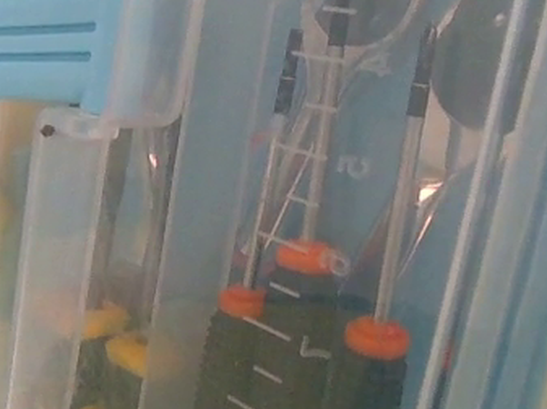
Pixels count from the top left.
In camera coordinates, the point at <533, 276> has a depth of 98mm.
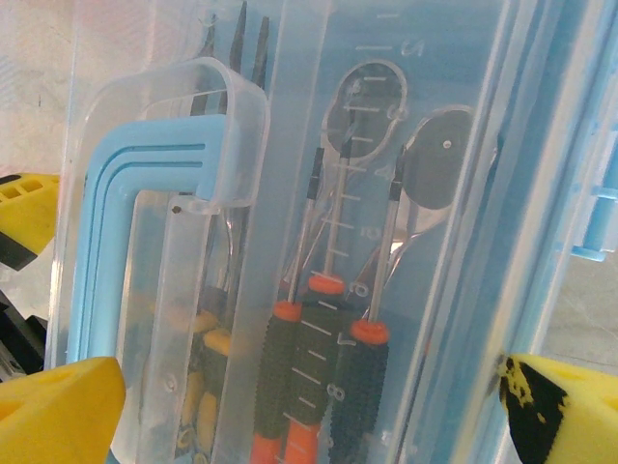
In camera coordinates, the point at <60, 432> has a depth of 72mm.
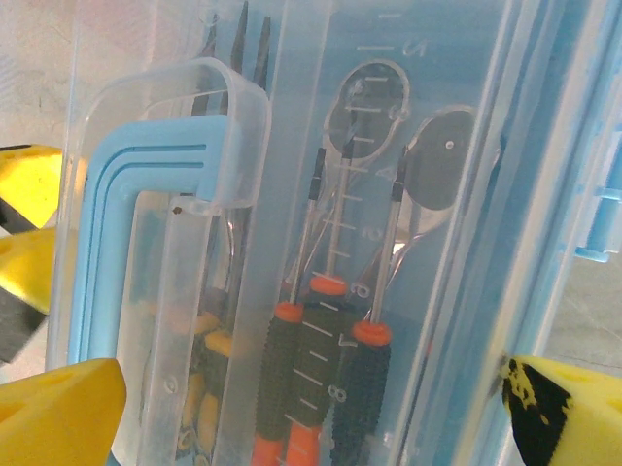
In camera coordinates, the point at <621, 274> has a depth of 145mm.
